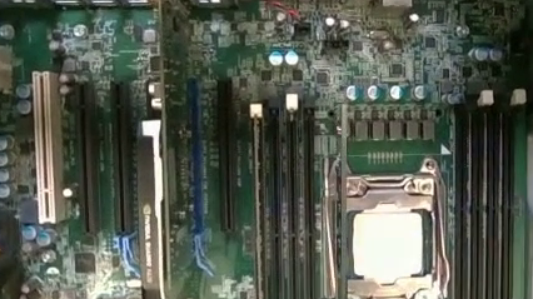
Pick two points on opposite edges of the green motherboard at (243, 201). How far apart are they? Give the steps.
True size ≈ 30.7 cm
Edge pixels: (20, 218), (525, 180)
Size in the image = √((525 − 20)² + (218 − 180)²) = 506 px
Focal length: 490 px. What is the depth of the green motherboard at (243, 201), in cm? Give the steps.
Distance = focal length × true size / size in the image = 490 × 30.7 / 506 = 29.7 cm
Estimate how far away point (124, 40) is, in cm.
28.9
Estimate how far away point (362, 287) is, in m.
0.302
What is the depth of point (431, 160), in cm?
30.5
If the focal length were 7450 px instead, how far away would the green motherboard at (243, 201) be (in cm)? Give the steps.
Distance = focal length × true size / size in the image = 7450 × 30.7 / 506 = 452.0 cm
